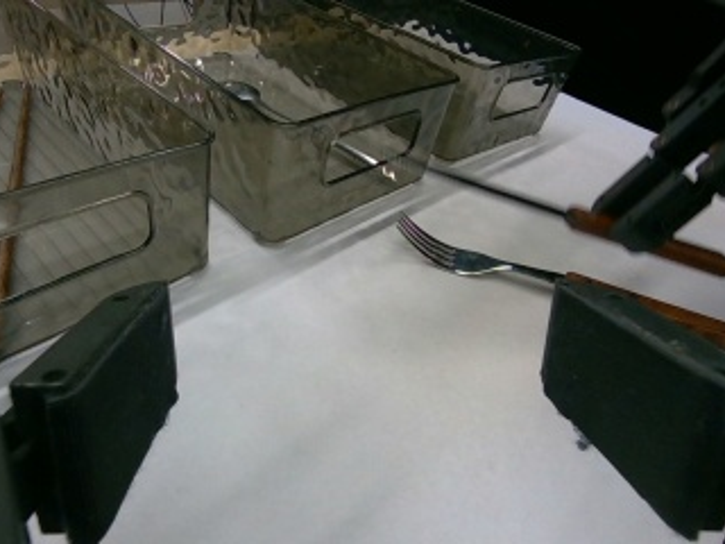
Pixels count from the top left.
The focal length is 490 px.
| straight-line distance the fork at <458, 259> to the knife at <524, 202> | 11 cm. |
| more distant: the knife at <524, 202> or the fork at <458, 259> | The knife. |
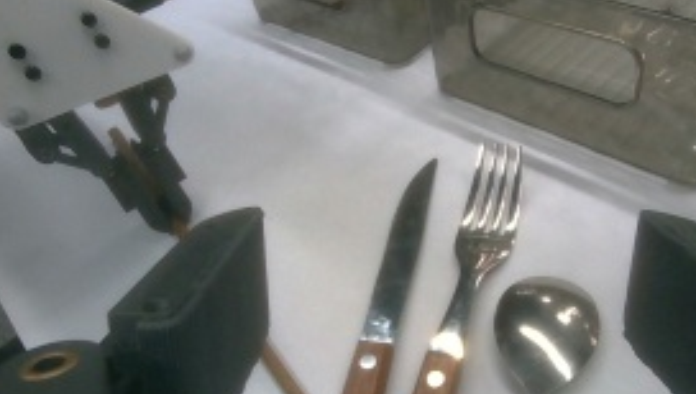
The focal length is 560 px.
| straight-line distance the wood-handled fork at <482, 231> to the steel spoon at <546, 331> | 6 cm. |
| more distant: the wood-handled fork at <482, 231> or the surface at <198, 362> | The wood-handled fork at <482, 231>. |
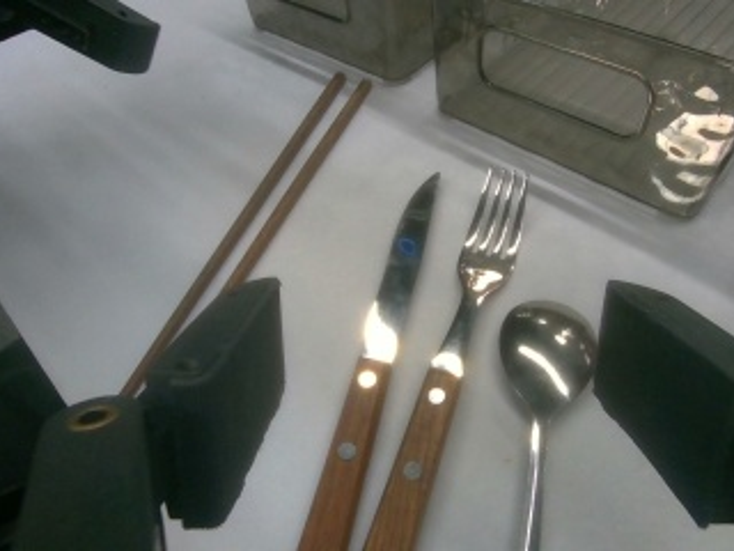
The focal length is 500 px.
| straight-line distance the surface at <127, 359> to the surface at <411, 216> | 14 cm. |
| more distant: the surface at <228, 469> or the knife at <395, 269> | The knife at <395, 269>. |
